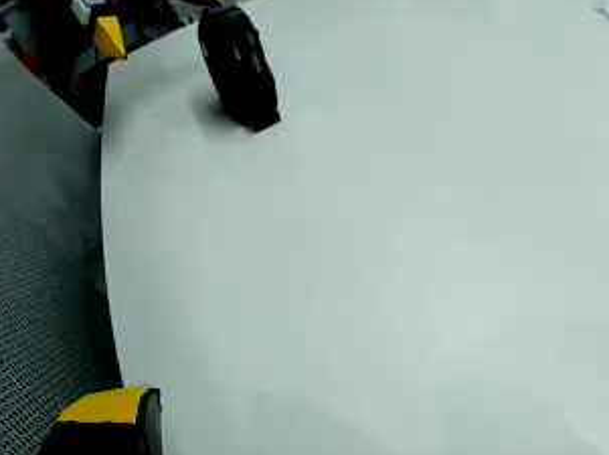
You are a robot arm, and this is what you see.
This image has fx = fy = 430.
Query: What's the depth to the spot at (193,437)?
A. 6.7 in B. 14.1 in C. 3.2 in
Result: A. 6.7 in
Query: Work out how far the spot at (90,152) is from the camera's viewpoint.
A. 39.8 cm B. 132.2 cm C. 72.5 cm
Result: A. 39.8 cm
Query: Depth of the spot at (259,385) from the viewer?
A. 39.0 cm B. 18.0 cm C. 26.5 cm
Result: B. 18.0 cm
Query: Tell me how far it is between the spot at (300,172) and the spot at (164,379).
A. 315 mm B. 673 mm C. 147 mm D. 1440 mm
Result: C. 147 mm
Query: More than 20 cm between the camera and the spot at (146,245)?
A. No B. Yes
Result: B. Yes
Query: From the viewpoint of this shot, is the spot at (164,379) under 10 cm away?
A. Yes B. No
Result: B. No
